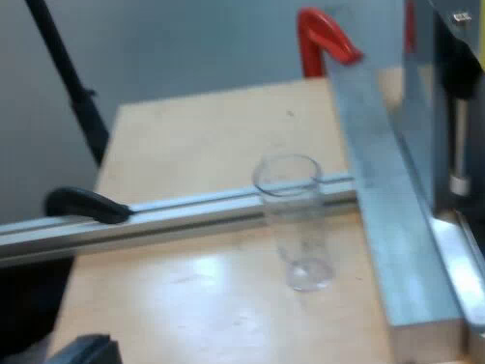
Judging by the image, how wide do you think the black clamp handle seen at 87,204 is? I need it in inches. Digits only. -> 1.0
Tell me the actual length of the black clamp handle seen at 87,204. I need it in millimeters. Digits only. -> 88
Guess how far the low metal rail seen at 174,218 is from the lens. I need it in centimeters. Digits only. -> 56.5
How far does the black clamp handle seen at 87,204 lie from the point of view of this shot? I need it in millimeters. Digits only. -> 564
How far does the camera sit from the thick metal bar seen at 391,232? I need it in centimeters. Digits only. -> 48.2
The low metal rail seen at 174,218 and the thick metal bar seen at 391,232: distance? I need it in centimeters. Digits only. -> 21.6
